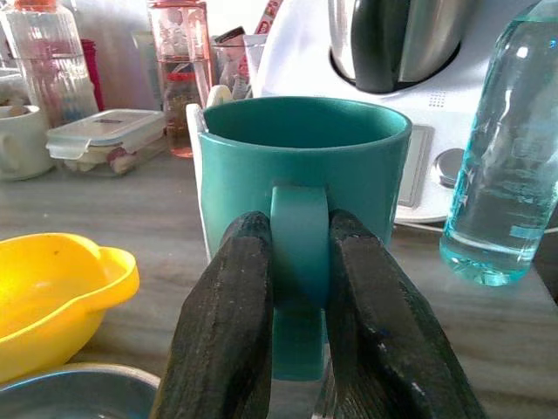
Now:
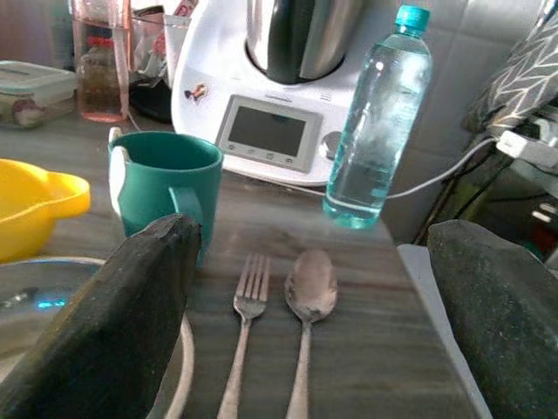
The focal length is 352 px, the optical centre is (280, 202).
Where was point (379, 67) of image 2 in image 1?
[522, 53]
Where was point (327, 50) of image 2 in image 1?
[435, 39]
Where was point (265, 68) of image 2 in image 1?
[353, 77]
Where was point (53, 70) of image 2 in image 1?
[145, 112]
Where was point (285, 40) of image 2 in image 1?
[374, 39]
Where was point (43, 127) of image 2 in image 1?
[135, 172]
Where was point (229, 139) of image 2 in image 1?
hidden
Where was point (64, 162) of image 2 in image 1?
[144, 211]
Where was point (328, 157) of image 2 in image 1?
[444, 184]
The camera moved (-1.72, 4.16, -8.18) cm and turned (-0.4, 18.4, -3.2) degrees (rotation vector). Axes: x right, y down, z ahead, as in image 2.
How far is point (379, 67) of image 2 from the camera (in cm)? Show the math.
Match in image 1: (522, 53)
Lens distortion: small
Corrected for the turn = (522, 53) rotated by (0.4, -18.4, 3.2) degrees = (389, 81)
Disparity in y = 81 - 67 = 14 px
Pixels from centre = 81 - 202 = -121 px
Depth = (focal length * move down - pixels from centre * move ahead) / disparity = (352 * 4.16 - (-121) * (-8.18)) / 14 = (1464.32 - 989.78) / 14 = 474.54 / 14 = 33.9 cm
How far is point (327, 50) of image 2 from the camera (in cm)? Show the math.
Match in image 1: (435, 39)
Lens distortion: small
Corrected for the turn = (435, 39) rotated by (0.4, -18.4, 3.2) degrees = (321, 55)
Disparity in x = 321 - 327 = -6 px, too small to triangulate
Estimated depth ≈ 47.5 cm
